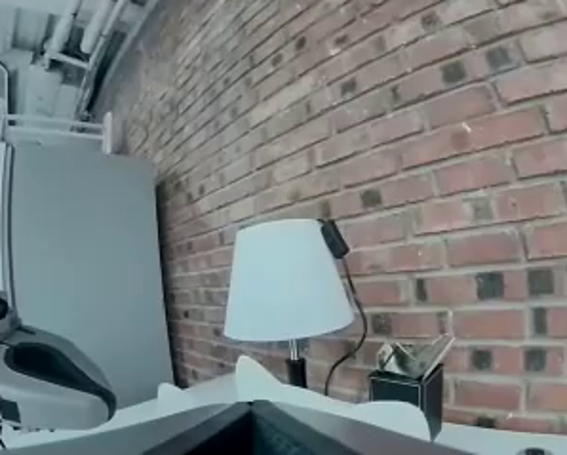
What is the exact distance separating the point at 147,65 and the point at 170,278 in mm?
1111

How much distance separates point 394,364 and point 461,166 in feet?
1.09

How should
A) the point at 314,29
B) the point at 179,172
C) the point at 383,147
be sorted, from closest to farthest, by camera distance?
1. the point at 383,147
2. the point at 314,29
3. the point at 179,172

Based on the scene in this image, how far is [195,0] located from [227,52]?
46.5cm

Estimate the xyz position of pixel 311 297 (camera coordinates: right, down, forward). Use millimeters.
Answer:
(40, 98, 395)

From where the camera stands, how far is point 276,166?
708 mm

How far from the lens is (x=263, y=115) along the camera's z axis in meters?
0.74

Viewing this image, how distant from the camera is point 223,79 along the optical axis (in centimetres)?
86.5

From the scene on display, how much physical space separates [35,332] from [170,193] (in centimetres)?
95.6

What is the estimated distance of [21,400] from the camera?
0.387 feet

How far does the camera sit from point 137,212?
3.152 ft

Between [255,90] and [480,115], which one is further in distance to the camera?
[255,90]

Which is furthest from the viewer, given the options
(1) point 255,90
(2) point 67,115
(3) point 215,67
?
(2) point 67,115

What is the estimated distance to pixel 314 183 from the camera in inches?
24.89

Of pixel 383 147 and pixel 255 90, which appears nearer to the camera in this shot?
pixel 383 147

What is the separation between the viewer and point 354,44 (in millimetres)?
568

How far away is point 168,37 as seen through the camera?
1170mm

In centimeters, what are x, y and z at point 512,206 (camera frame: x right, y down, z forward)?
(35.0, -4.0, 38.6)

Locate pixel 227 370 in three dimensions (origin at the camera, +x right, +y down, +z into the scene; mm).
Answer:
(-172, 449, 821)

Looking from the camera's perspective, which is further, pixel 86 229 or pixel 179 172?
pixel 179 172

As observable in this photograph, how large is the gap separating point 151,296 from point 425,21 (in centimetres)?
107.9

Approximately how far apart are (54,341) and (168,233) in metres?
0.94

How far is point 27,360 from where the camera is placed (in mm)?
159
